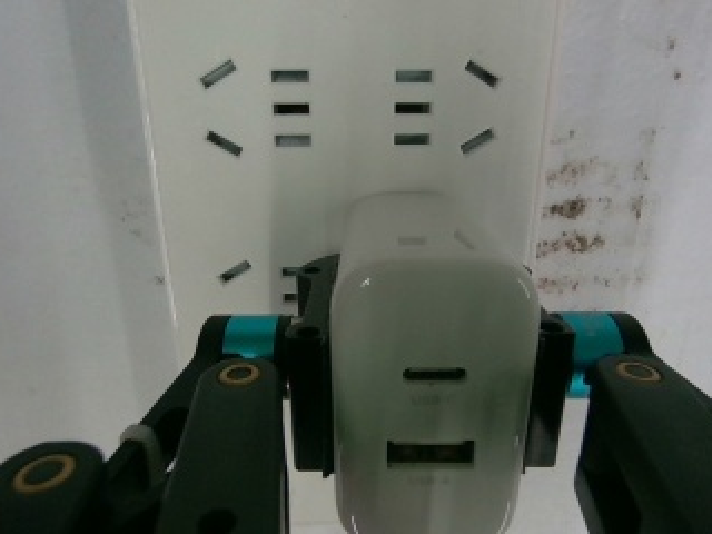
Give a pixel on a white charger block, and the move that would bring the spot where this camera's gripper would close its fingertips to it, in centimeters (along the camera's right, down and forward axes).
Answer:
(432,334), offset (0.2, 0.3, -4.5)

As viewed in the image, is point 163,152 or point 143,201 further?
point 143,201

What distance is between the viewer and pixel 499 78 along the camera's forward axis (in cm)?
10.0

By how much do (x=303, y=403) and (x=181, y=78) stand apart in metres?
0.068

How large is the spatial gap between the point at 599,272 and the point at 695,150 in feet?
0.141

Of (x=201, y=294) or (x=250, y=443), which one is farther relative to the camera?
(x=201, y=294)

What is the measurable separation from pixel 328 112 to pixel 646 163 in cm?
9.6

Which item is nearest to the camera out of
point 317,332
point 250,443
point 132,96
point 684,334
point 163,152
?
point 250,443

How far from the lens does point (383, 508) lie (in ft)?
0.250

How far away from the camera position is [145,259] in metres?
0.137

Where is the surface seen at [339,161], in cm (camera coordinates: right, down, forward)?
(-0.4, -2.3, 10.4)

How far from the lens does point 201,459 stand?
0.181 ft

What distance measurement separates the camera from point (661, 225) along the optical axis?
0.144m

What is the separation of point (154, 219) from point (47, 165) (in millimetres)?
30

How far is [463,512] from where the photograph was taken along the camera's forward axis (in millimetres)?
77

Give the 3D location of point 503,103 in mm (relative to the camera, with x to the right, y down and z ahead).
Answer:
(31, -35, 102)

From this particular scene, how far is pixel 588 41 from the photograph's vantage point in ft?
0.414

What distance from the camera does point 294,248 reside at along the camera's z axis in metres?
0.109
